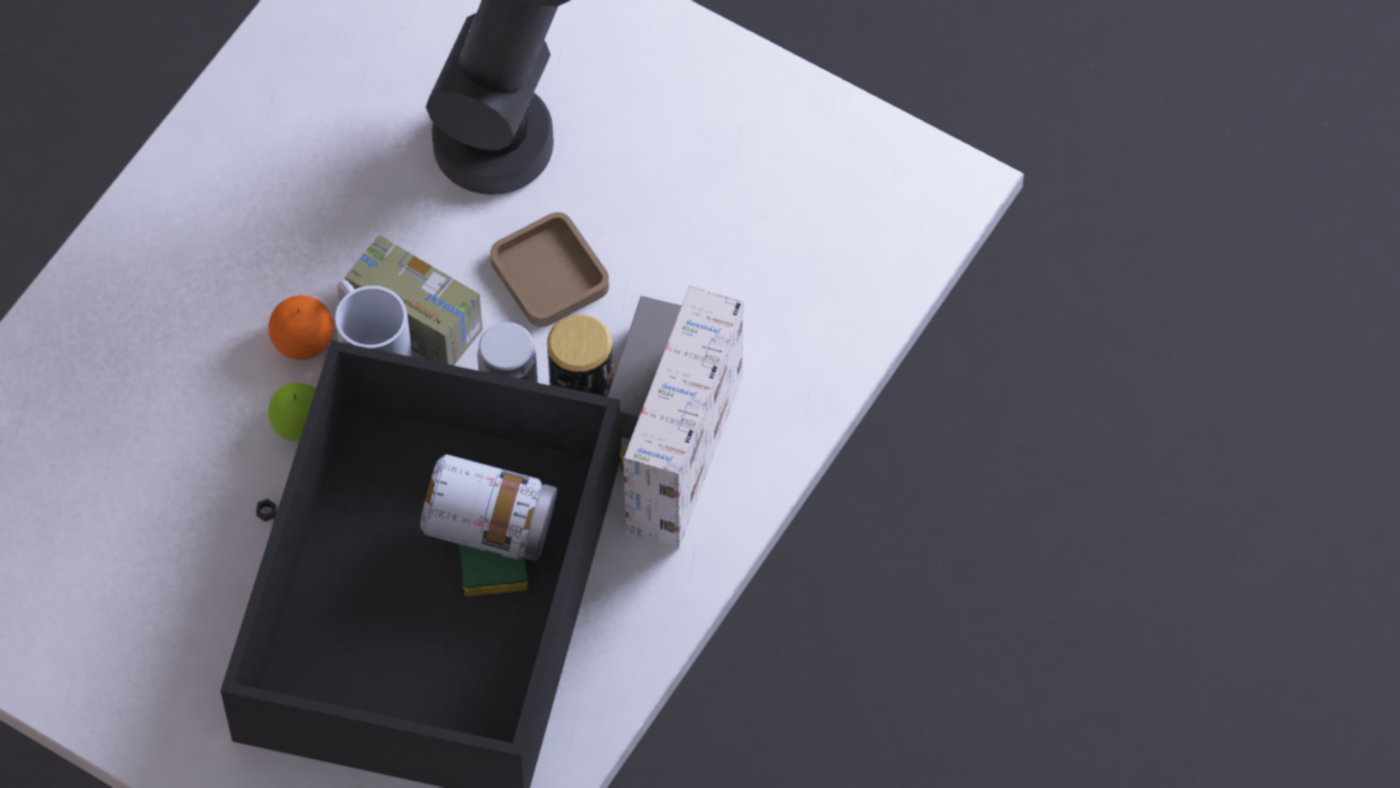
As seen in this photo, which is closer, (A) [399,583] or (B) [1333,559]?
(A) [399,583]

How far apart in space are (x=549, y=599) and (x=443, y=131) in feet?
1.714

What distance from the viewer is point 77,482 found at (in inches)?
175.54

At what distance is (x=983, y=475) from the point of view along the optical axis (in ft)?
17.999

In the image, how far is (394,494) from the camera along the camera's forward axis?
14.593 ft

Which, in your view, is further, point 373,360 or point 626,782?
point 626,782

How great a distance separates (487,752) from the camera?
4.192 metres

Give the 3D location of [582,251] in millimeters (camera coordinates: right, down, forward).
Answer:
(-124, -150, 4583)

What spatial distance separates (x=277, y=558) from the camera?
4.303 m

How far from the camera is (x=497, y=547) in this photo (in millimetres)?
4339

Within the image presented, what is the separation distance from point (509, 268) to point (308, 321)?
0.231 meters

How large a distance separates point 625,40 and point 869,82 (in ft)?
3.594

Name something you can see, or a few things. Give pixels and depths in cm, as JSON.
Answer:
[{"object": "box", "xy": [683, 416], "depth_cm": 431.0}]

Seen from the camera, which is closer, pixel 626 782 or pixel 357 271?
pixel 357 271

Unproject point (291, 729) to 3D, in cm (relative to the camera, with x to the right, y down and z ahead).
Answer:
(-39.9, 32.8, 425.6)

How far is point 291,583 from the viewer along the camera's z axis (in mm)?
4397

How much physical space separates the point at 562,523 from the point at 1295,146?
5.408 ft

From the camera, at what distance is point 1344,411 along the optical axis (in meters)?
5.529
